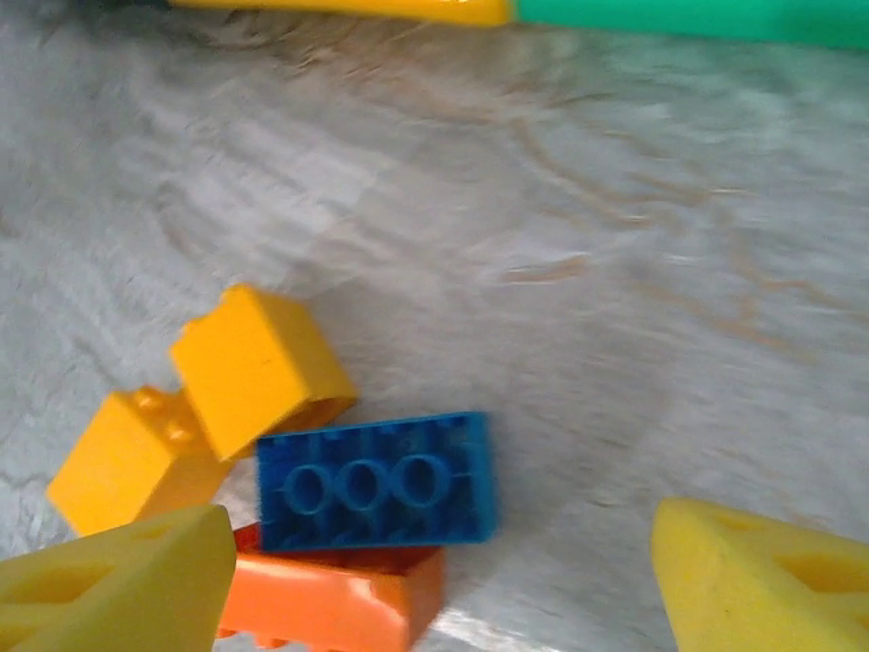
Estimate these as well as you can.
[request] how should u move the fingers to reach the red-orange brick at (340,601) (side, height, depth)
A) 0.02 metres right, 0.04 metres down and 0.02 metres forward
B) 0.02 metres right, 0.04 metres up and 0.02 metres forward
C) 0.02 metres left, 0.04 metres up and 0.02 metres forward
D) 0.02 metres left, 0.04 metres down and 0.02 metres forward
[reply] D
[request] Could you tell me how far to the left or right the blue brick at (374,482) is from the fingers?
[reply] 0.02 metres left
[request] How far in the gripper's pointing direction does the blue brick at (374,482) lie beyond the fingertips?
A) 0.07 metres
B) 0.04 metres
[reply] B
